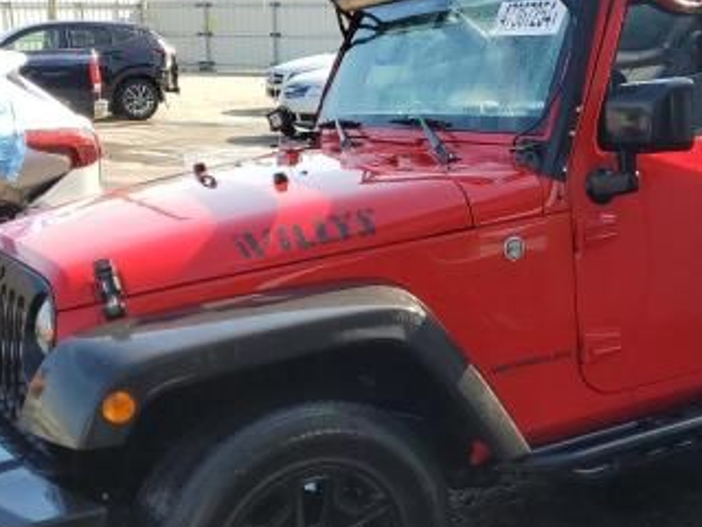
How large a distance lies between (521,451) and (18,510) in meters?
1.33

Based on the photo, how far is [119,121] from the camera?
68.9 ft

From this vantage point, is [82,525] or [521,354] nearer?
[82,525]

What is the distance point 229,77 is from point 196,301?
3407 centimetres

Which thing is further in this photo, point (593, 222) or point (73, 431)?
point (593, 222)

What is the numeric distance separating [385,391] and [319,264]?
46cm

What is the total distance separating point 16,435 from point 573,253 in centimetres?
165

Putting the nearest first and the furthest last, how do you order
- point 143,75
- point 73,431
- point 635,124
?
1. point 73,431
2. point 635,124
3. point 143,75

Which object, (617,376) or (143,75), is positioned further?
(143,75)

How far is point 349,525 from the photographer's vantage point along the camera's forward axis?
276 centimetres

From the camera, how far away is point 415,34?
3.79 meters

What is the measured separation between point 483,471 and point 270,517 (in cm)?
74

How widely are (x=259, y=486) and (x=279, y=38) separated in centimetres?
3678

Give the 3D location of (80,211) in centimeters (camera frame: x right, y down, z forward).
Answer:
(-79, -15, 326)

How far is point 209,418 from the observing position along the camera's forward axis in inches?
108

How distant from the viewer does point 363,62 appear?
13.4 ft

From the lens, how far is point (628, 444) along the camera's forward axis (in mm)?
3235

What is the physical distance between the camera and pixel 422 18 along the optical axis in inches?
149

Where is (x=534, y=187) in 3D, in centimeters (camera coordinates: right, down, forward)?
(52, -21, 300)

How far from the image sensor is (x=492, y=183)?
299 centimetres

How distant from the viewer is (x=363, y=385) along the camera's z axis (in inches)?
117

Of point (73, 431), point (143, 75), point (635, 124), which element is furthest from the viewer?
point (143, 75)

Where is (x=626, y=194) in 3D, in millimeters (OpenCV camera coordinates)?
(808, -204, 3105)
